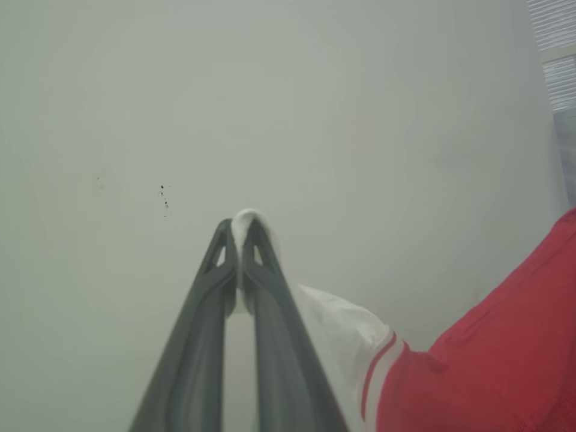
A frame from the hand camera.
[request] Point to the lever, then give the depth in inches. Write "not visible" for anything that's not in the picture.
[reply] not visible
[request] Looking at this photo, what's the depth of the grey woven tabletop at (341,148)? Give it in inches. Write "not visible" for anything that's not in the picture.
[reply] not visible
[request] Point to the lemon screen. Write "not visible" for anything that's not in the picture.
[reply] not visible
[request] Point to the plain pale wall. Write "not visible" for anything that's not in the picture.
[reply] (45,120)
